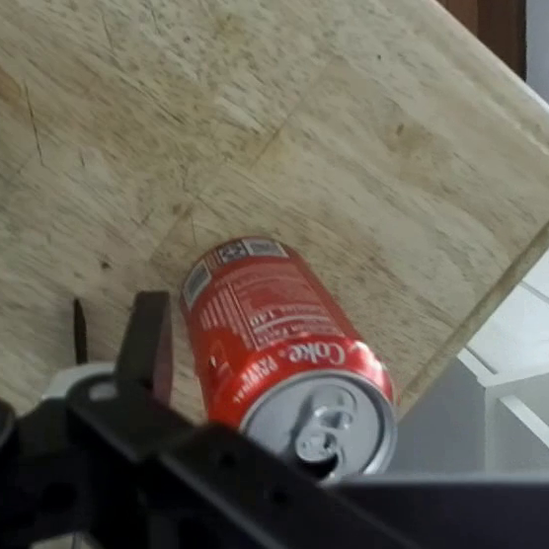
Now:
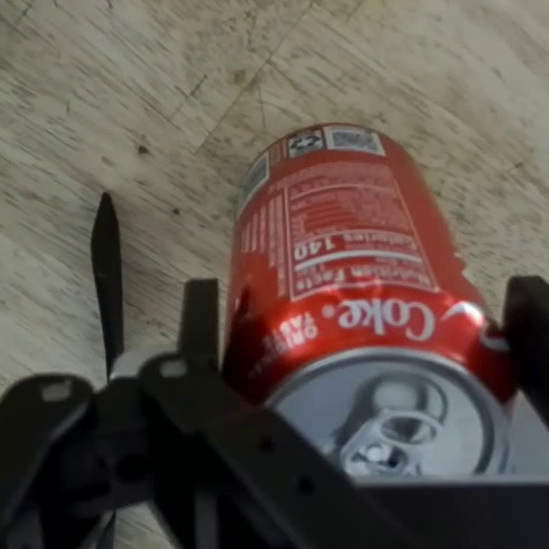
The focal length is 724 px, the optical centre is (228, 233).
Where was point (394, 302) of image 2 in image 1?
[320, 344]
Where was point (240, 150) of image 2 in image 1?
[178, 261]
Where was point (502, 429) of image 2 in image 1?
[390, 416]
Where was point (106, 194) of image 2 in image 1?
[76, 300]
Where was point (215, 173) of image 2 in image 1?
[160, 279]
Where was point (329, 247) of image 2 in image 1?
[272, 316]
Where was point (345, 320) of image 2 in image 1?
[293, 357]
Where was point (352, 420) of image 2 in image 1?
[300, 419]
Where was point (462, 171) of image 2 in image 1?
[334, 266]
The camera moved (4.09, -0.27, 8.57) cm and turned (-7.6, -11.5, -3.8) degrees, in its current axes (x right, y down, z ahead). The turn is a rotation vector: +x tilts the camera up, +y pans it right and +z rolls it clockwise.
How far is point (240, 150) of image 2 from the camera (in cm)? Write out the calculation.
Match in image 1: (178, 261)
Lens distortion: small
Without the rotation = (178, 261) rotated by (7.6, 11.5, 3.8) degrees = (326, 166)
Shift in x = 326 - 240 = 86 px
Pixels from centre = 326 - 228 = 98 px
Depth = (focal length * move right - pixels from centre * move ahead) / shift = (724 * 4.09 - 98 * 8.57) / 86 = (2961.16 - 839.86) / 86 = 2121.3 / 86 = 24.7 cm
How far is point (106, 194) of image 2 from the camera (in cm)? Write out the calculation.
Match in image 1: (76, 300)
Lens distortion: small
Without the rotation = (76, 300) rotated by (7.6, 11.5, 3.8) degrees = (223, 198)
Shift in x = 223 - 106 = 117 px
Pixels from centre = 223 - 228 = -5 px
Depth = (focal length * move right - pixels from centre * move ahead) / shift = (724 * 4.09 - (-5) * 8.57) / 117 = (2961.16 - (-42.85)) / 117 = 3004.01 / 117 = 25.7 cm
